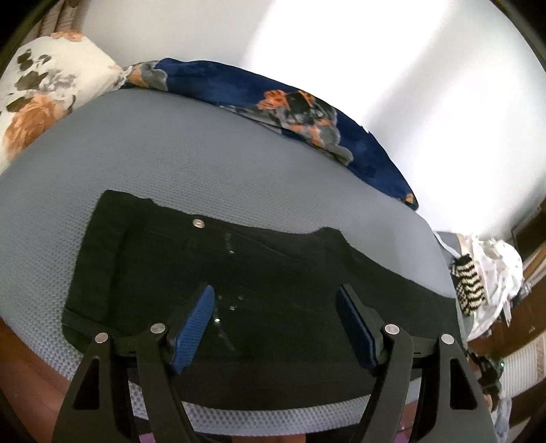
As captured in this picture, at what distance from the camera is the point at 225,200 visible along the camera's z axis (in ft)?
0.956

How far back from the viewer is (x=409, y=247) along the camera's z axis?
47.4cm

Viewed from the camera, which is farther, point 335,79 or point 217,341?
point 335,79

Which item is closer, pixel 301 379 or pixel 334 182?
pixel 301 379

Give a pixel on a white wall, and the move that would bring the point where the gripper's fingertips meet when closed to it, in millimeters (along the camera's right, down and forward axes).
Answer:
(391, 68), offset (334, -488, 251)

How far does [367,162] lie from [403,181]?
0.189 metres

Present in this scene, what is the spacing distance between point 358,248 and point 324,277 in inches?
5.73

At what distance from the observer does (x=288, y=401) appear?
0.155 m

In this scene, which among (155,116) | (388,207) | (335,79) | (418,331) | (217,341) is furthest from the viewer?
(388,207)

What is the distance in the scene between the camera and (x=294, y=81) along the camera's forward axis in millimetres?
466

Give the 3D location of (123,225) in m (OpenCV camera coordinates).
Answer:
(-0.132, -0.004, 0.151)

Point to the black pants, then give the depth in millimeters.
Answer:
(273, 272), 224 millimeters

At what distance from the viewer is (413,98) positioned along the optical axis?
43.1 cm

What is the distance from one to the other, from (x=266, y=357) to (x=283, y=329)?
36 millimetres

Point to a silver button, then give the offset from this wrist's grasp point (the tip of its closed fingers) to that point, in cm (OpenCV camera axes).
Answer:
[198,223], offset (-7.1, -4.2, 6.1)

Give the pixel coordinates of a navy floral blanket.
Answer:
[306,111]

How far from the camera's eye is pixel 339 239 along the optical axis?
0.994 ft

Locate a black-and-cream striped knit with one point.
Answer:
(467, 283)

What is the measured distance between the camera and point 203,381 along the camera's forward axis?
13.6cm

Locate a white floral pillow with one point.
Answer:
(44, 91)

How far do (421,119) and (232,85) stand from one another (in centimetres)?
57.4

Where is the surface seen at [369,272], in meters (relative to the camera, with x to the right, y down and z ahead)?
(0.158, 0.070, 0.312)

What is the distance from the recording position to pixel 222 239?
0.200 metres
